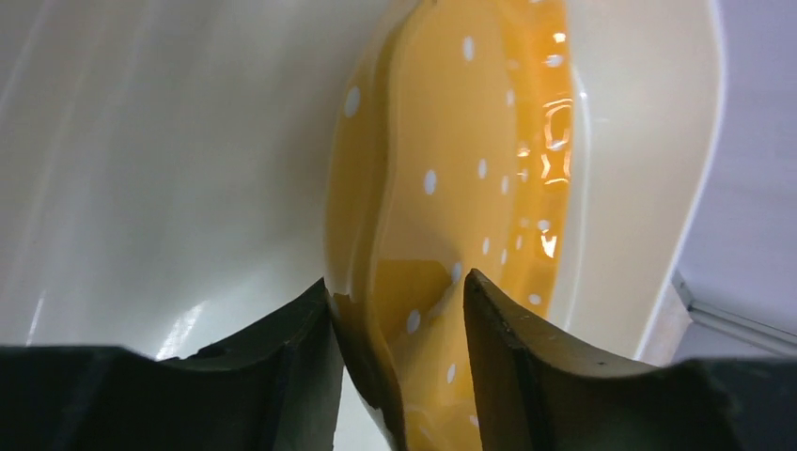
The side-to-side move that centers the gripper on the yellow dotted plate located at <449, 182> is 1.5 centimetres to the right.
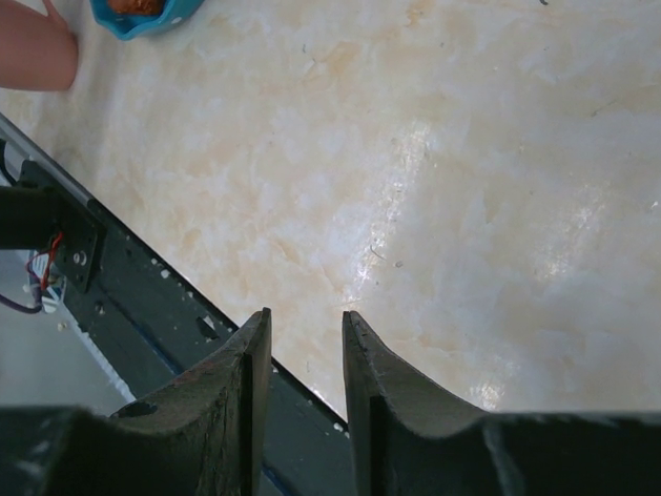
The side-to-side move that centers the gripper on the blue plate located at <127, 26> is 14.3 centimetres to the left.
